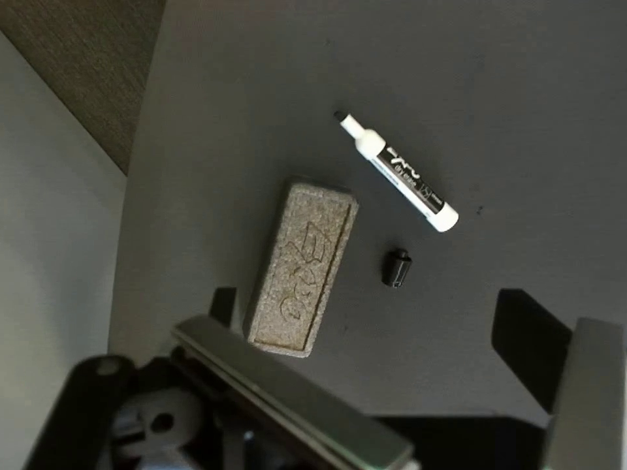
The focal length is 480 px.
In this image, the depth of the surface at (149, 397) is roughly 104 mm.
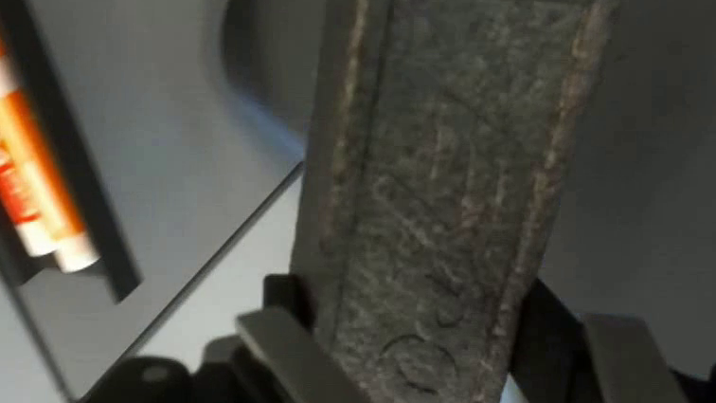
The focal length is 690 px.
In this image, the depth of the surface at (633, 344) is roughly 134 mm.
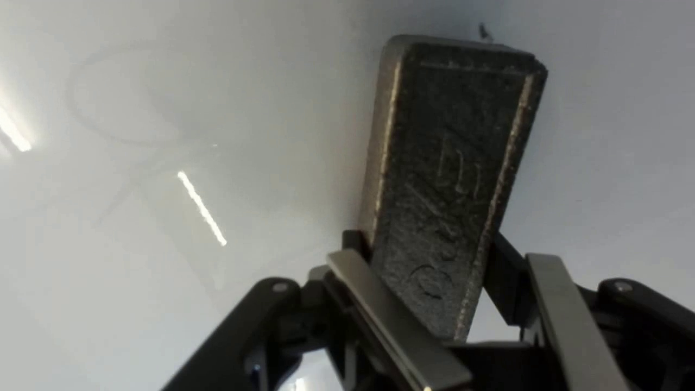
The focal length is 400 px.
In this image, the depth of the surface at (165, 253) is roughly 183 mm.
